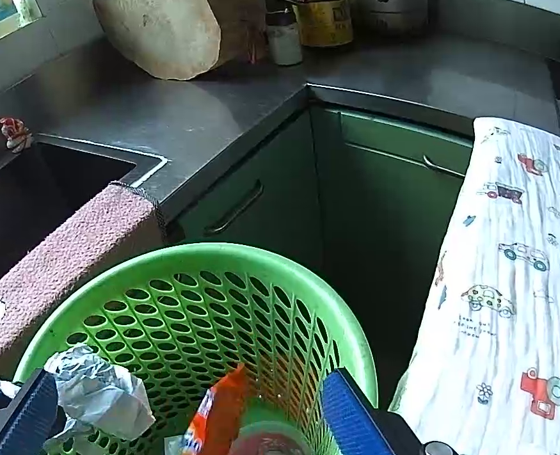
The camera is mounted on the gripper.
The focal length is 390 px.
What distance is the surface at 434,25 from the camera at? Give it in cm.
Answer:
89.1 centimetres
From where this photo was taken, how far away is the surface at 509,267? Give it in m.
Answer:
0.298 metres
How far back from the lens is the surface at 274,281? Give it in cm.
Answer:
31.5 centimetres
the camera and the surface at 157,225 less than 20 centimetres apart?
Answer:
nope
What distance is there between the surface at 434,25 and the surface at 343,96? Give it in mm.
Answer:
519 millimetres
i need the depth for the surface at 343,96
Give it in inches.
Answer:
24.9 inches
